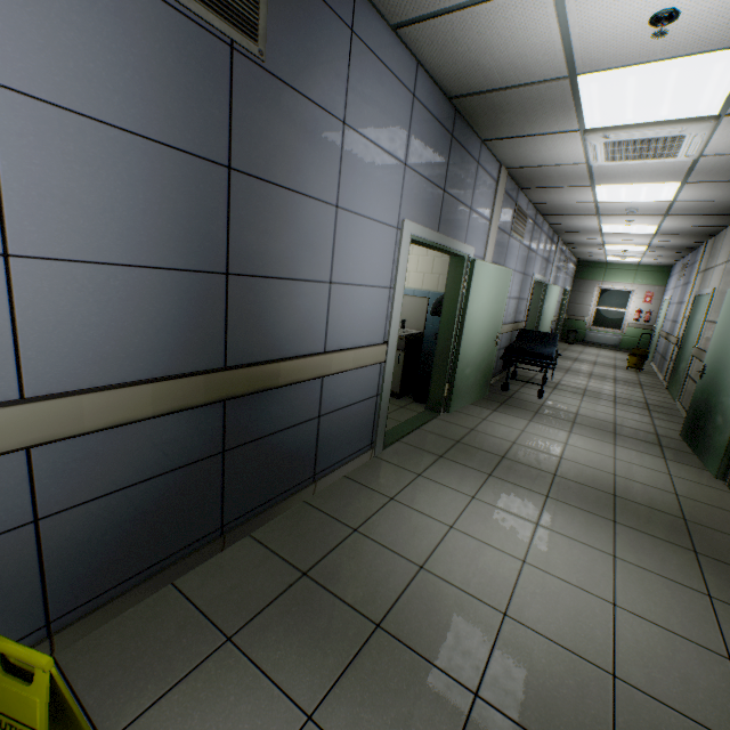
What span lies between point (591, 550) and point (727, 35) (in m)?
3.31

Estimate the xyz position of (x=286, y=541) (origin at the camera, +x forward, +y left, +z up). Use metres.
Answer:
(2.33, 0.50, -1.12)

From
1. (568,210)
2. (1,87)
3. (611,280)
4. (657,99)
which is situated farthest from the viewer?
(611,280)

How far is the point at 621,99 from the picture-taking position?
2939 millimetres

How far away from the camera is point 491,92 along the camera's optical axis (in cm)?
306

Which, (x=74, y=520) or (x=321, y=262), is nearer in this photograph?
(x=74, y=520)

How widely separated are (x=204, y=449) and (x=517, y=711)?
1.84 meters

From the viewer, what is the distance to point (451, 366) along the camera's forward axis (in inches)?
189

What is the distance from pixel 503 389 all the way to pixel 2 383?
6428 millimetres

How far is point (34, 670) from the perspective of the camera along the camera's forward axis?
1009 millimetres

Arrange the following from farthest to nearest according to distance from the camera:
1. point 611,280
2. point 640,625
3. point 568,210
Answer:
point 611,280, point 568,210, point 640,625

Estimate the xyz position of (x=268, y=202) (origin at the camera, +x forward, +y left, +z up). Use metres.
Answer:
(1.94, 0.51, 0.86)

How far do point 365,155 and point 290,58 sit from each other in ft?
2.51

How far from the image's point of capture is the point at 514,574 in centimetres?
227

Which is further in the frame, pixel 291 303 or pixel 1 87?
pixel 291 303

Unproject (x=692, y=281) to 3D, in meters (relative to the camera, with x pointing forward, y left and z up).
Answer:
(8.35, -7.50, 1.92)

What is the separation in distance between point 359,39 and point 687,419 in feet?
19.1

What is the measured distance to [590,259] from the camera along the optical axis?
13.8 m

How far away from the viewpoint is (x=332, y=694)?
1508 millimetres

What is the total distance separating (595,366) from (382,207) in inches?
384

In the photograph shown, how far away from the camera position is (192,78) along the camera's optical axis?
1502 millimetres

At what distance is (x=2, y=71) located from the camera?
1.08m

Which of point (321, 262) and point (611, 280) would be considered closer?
point (321, 262)
